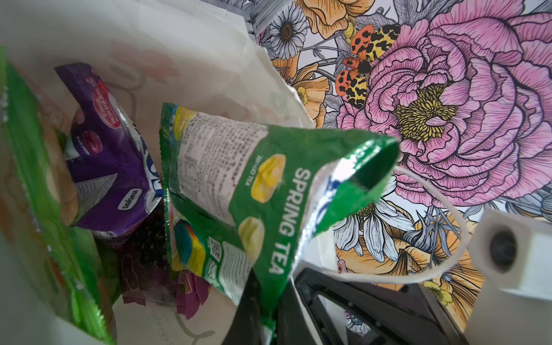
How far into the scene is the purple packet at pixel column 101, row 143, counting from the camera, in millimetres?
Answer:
Its depth is about 141 millimetres.
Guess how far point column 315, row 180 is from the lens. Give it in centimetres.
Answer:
Roughly 6.4 centimetres from the viewpoint.
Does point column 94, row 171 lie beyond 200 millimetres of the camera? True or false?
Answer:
False
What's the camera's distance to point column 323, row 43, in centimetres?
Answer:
It's roughly 46.8 centimetres from the lens.
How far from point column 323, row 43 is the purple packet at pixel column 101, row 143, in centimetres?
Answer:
My estimate is 48.8 centimetres.
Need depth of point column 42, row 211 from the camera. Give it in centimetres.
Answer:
Roughly 9.5 centimetres.
